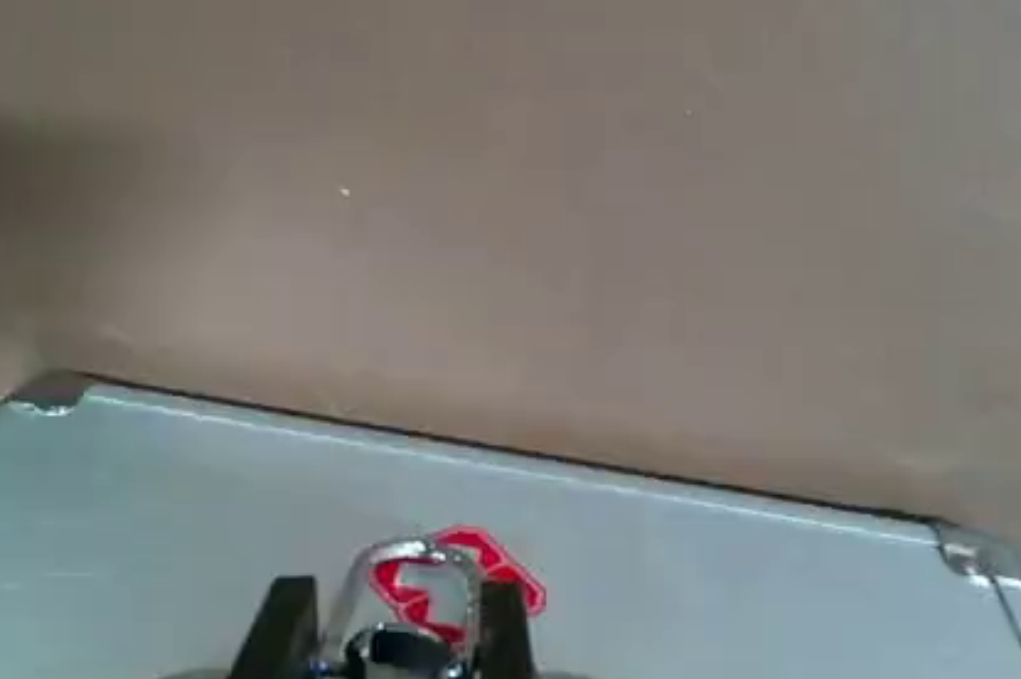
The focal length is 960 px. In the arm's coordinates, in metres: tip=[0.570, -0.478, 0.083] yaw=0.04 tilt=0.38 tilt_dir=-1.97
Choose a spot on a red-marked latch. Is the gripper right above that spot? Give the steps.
Red-marked latch: at (394, 579)
Spot straight below the gripper: (401, 630)
Error right in the image ≈ -0.009 m
Error up in the image ≈ -0.016 m, after correcting for the viewing angle (in raw pixels, the point is above the landing spot)
Image right, in the arm's axes = (cos(yaw), sin(yaw)) = (cos(0.04), sin(0.04)) = (0.999, 0.040)
Image up, in the arm's axes = (-sin(yaw), cos(yaw)) = (-0.040, 0.999)
Move = error right × image right + error up × image up = -0.009 × (0.999, 0.040) + (-0.016) × (-0.040, 0.999) = (-0.008, -0.016) m
New position = tip + move = (0.570, -0.478) + (-0.008, -0.016) = (0.562, -0.494) m
Distance to move = √((-0.008)² + (-0.016)²) = 0.018 m
Lined up (within 0.02 m)? 0.018 < 0.02, so yes
